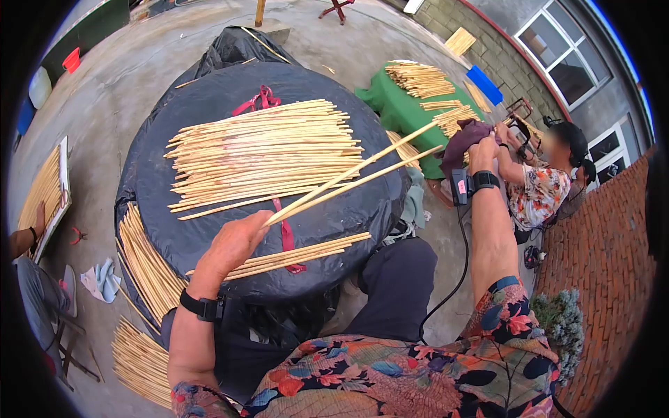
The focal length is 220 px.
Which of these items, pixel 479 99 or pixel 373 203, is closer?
pixel 373 203

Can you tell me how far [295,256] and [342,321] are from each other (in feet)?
1.305

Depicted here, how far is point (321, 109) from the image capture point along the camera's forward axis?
69.4cm

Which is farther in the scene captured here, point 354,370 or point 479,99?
point 479,99

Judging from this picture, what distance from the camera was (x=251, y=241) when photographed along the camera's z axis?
32.0 centimetres

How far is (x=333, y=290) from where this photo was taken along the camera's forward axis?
2.553ft

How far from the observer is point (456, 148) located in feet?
1.359

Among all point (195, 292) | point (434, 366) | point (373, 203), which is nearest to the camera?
point (434, 366)

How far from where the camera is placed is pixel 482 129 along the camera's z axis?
14.75 inches

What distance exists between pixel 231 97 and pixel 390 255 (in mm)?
722

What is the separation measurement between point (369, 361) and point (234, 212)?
0.478 metres

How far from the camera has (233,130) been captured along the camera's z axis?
1.845 feet

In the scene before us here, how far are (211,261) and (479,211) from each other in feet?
1.463

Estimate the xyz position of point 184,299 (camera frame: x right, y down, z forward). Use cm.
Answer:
(-23.0, 14.2, 24.6)

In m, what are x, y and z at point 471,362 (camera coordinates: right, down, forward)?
(0.143, 0.163, 0.145)

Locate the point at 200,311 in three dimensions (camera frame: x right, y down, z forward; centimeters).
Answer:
(-19.7, 15.4, 24.2)

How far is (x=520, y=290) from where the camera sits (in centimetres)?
17.5

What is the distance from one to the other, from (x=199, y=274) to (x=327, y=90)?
30.65 inches

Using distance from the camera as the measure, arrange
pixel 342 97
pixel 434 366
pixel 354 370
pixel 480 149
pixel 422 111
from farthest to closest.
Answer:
pixel 422 111
pixel 342 97
pixel 480 149
pixel 354 370
pixel 434 366

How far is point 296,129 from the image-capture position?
0.623m

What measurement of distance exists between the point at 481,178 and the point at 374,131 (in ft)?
1.664

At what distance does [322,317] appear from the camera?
2.290 feet

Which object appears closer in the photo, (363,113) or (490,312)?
(490,312)
